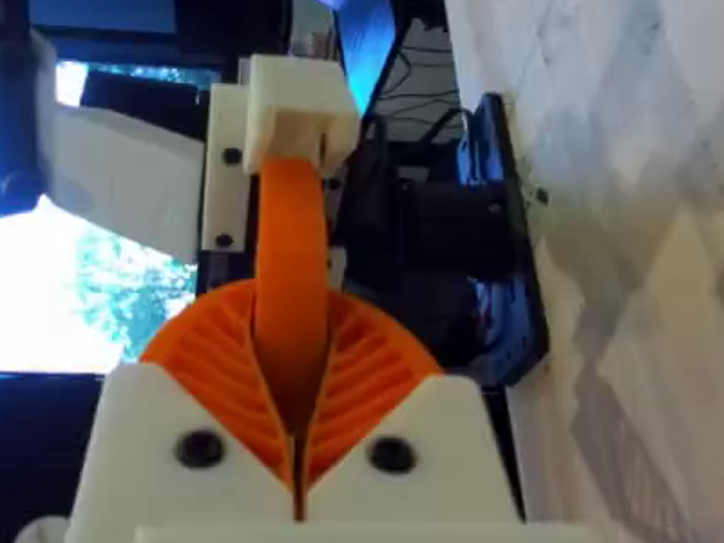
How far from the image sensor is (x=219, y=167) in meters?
0.270

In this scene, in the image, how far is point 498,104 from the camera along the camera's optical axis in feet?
1.560

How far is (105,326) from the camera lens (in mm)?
2530

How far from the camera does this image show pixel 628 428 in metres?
0.313

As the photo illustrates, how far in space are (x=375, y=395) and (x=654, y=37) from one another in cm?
25.1

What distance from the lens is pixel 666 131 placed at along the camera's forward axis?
298 millimetres

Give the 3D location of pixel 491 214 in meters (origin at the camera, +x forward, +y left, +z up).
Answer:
(0.430, -0.080, 0.036)

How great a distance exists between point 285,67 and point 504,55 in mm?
292

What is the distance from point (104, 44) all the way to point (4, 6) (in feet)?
10.526

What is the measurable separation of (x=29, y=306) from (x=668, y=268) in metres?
2.621

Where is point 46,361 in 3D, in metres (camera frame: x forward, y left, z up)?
(2.411, 1.207, -0.344)

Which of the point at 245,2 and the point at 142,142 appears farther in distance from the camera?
the point at 245,2

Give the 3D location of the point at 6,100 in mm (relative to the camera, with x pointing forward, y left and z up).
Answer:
(299, 169, 82)

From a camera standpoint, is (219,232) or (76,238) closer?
(219,232)

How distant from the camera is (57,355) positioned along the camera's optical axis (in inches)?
95.65

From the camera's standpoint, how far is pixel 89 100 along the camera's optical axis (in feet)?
1.052

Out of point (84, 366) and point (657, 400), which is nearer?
point (657, 400)

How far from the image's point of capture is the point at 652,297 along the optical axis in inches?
11.88

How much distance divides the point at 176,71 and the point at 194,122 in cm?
312.8

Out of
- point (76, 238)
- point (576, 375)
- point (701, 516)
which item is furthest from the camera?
point (76, 238)

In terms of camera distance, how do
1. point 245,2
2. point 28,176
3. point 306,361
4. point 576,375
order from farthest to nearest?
point 245,2 → point 576,375 → point 28,176 → point 306,361

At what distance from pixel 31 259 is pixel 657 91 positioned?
8.836ft

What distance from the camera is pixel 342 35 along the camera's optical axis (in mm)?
1158
